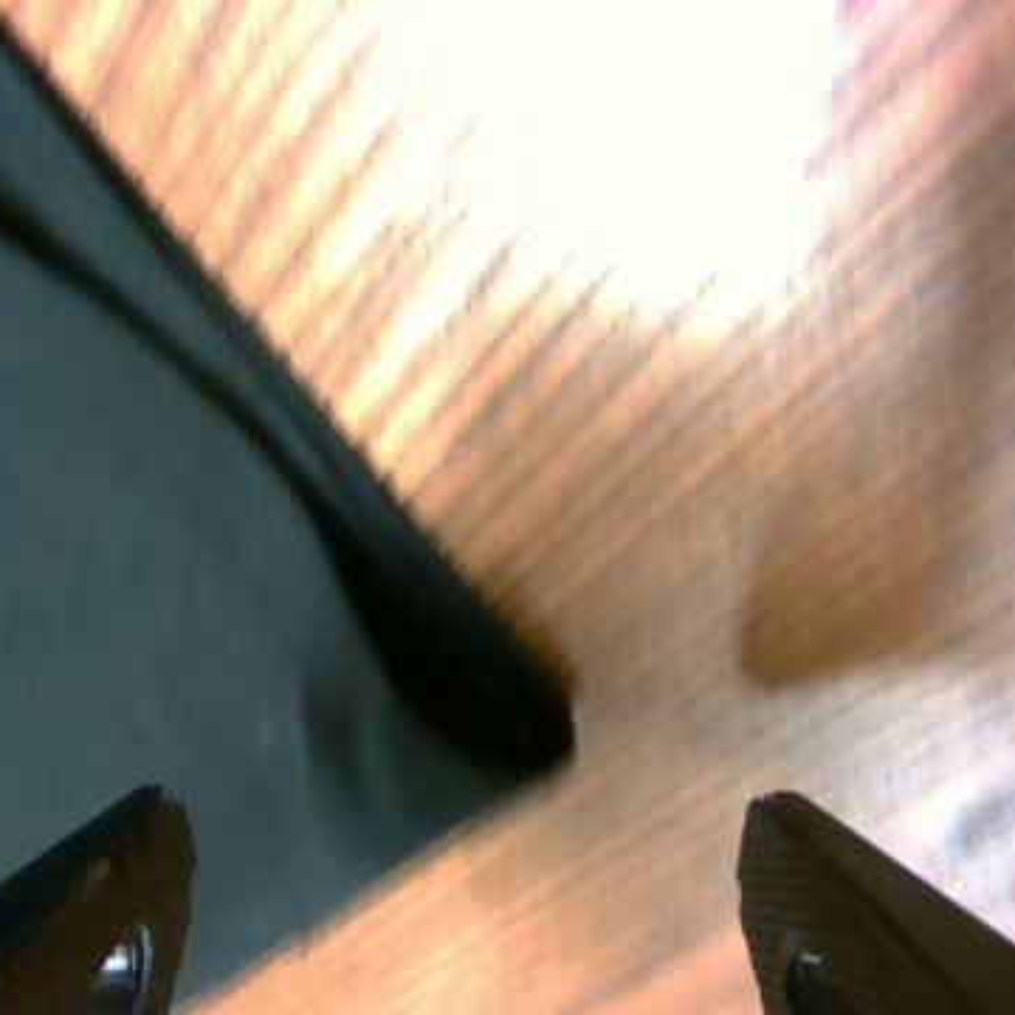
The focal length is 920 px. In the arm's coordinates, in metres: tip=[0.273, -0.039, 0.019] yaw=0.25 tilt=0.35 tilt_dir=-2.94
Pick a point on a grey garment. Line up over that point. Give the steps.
Grey garment: at (4, 568)
Where the gripper would land: (541, 684)
Error right in the image ≈ -0.094 m
Error up in the image ≈ -0.002 m
Image right, in the arm's axes = (cos(yaw), sin(yaw)) = (cos(0.25), sin(0.25)) = (0.969, 0.247)
Image up, in the arm's axes = (-sin(yaw), cos(yaw)) = (-0.247, 0.969)
Move = error right × image right + error up × image up = -0.094 × (0.969, 0.247) + (-0.002) × (-0.247, 0.969) = (-0.091, -0.025) m
Goal = tip + move = (0.273, -0.039) + (-0.091, -0.025) = (0.182, -0.064) m
Distance to move = √((-0.091)² + (-0.025)²) = 0.094 m
Lined up to begin with (within 0.02 m)? 0.094 ≥ 0.02, so no
